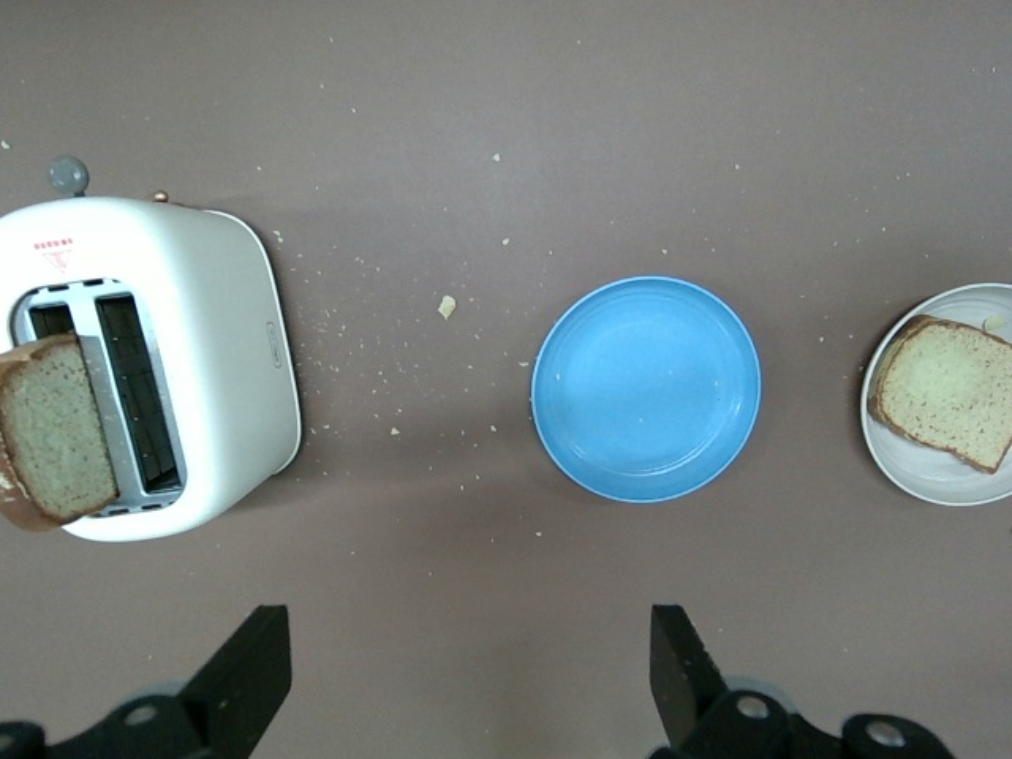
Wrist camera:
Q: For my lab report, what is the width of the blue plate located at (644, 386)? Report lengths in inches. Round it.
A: 8 in
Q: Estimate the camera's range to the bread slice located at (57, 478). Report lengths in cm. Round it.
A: 35 cm
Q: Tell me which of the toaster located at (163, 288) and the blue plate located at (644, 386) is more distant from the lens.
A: The blue plate
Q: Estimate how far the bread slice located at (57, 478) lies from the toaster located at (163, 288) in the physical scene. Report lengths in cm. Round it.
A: 13 cm
